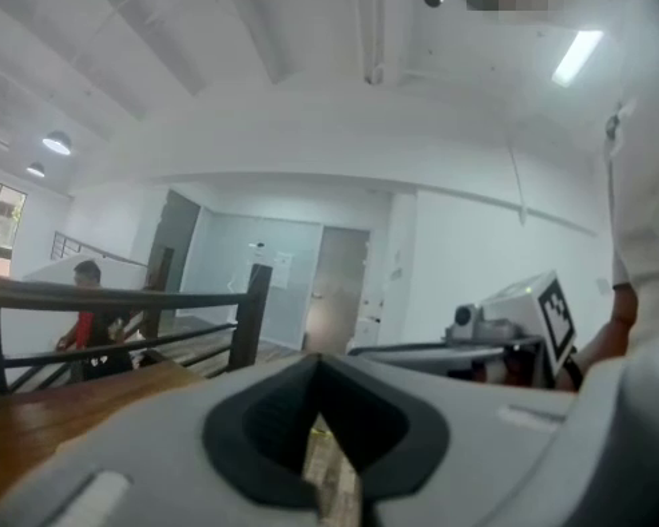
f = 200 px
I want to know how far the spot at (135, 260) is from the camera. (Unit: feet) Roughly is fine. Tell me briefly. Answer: Depth: 8 ft.
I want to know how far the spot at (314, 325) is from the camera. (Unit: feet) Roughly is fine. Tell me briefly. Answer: Depth: 13 ft.
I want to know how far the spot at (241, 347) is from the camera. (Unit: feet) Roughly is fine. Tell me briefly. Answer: Depth: 5 ft.
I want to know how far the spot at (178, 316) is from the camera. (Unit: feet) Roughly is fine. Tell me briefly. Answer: Depth: 11 ft.
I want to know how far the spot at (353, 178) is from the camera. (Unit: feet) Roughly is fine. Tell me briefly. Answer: Depth: 6 ft.
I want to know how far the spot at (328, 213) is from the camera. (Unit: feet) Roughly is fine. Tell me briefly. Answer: Depth: 13 ft.
